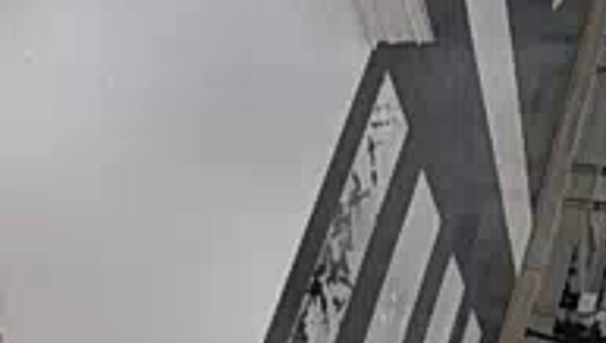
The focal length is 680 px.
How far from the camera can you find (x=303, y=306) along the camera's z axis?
7.739ft

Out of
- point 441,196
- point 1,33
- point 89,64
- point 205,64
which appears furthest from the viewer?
point 441,196

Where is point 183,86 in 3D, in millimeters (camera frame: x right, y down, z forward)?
(-61, -43, 344)

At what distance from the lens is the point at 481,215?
4.631m

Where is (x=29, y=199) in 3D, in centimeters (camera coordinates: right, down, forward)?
(-10.9, 1.1, 25.9)

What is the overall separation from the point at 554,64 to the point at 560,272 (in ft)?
8.412

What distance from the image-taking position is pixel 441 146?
354.7 cm

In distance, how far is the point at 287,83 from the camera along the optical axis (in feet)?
1.445

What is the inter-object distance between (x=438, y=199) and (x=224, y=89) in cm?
336.5

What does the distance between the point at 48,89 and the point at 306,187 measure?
0.812ft

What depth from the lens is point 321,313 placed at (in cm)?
249.9

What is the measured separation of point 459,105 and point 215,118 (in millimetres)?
3481

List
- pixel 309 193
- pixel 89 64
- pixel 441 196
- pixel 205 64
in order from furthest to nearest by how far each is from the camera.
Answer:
pixel 441 196 > pixel 309 193 > pixel 205 64 > pixel 89 64

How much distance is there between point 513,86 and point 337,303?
2708 millimetres

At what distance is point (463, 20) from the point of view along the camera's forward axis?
11.613 feet

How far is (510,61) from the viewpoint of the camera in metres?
4.628

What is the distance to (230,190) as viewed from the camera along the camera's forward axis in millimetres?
396

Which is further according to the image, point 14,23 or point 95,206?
point 95,206

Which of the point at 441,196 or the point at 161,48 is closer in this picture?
the point at 161,48

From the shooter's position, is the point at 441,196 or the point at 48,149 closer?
the point at 48,149

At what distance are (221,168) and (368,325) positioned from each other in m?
2.712

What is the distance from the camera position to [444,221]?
3.823 metres

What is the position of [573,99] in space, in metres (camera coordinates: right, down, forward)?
(2.418, -0.639, 6.926)
